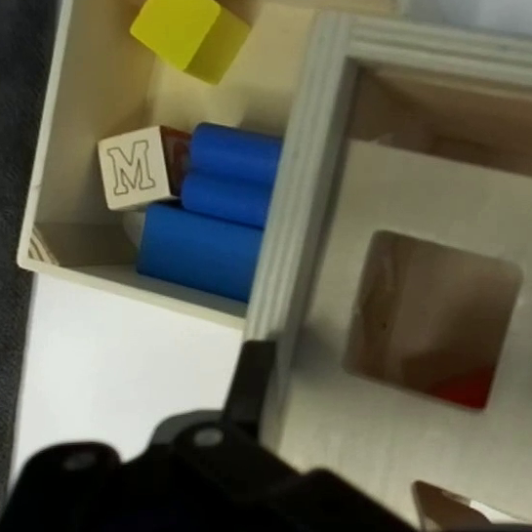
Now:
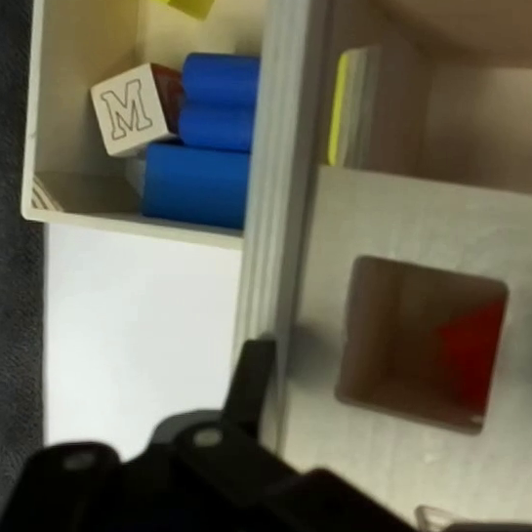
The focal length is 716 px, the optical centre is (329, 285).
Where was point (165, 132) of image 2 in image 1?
[167, 194]
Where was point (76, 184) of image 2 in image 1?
[74, 236]
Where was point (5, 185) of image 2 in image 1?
[1, 220]
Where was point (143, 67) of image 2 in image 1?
[152, 129]
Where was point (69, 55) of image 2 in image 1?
[81, 109]
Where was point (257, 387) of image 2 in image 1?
on the gripper
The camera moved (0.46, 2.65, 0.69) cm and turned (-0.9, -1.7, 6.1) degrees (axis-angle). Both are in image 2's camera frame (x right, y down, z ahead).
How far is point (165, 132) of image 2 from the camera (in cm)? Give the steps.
Match in image 1: (167, 194)
Lens distortion: small
Corrected for the turn = (167, 194) rotated by (0.9, 1.7, -6.1) degrees = (180, 200)
Shift in y = 200 - 132 = 68 px
Pixels from centre = 200 - 285 = -85 px
Depth = (focal length * move down - pixels from centre * move ahead) / shift = (716 * 2.65 - (-85) * 0.69) / 68 = (1897.4 - (-58.65)) / 68 = 1956.05 / 68 = 28.8 cm
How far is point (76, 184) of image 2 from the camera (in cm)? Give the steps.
Match in image 1: (74, 236)
Lens distortion: small
Corrected for the turn = (74, 236) rotated by (0.9, 1.7, -6.1) degrees = (93, 251)
Shift in y = 251 - 184 = 67 px
Pixels from centre = 251 - 285 = -34 px
Depth = (focal length * move down - pixels from centre * move ahead) / shift = (716 * 2.65 - (-34) * 0.69) / 67 = (1897.4 - (-23.46)) / 67 = 1920.86 / 67 = 28.7 cm
